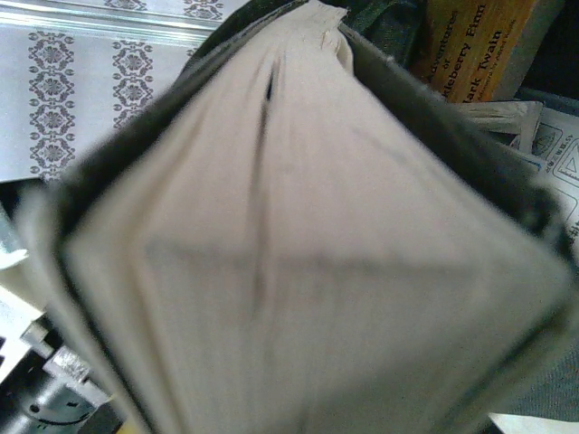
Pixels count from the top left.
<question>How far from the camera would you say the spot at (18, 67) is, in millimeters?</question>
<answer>617 millimeters.</answer>
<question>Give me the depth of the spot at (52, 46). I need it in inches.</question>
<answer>24.9 inches.</answer>
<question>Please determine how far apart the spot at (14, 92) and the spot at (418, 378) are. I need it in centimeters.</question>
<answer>78.8 centimeters.</answer>
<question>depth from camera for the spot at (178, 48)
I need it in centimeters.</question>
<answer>69.7 centimeters.</answer>
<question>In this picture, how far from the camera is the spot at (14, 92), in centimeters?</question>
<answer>61.4 centimeters.</answer>
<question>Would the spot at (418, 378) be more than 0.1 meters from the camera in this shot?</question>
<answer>No.</answer>
